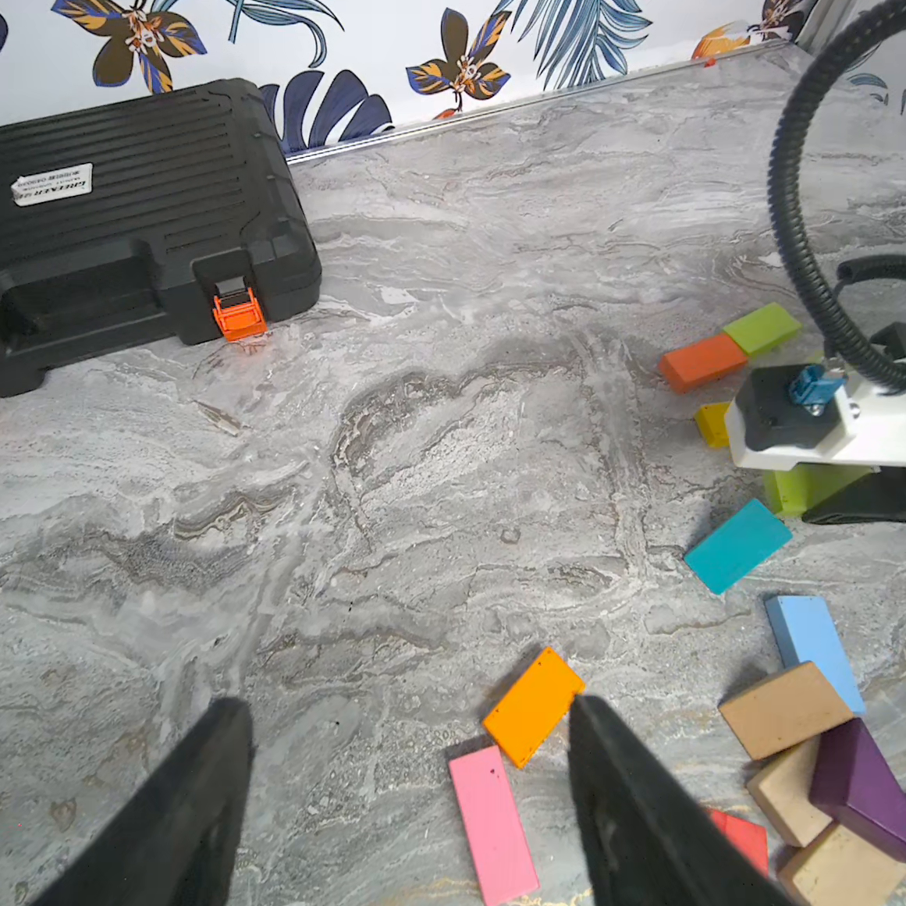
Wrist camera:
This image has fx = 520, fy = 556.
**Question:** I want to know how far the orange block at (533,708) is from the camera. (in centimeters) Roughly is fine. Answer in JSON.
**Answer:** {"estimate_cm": 30}

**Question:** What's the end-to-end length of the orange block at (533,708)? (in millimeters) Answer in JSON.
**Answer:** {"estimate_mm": 58}

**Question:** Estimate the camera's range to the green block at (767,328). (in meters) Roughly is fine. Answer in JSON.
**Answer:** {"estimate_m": 0.43}

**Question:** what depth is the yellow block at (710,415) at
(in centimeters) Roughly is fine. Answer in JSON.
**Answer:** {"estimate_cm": 39}

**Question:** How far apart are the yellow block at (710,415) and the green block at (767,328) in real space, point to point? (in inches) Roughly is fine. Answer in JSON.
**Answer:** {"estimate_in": 4}

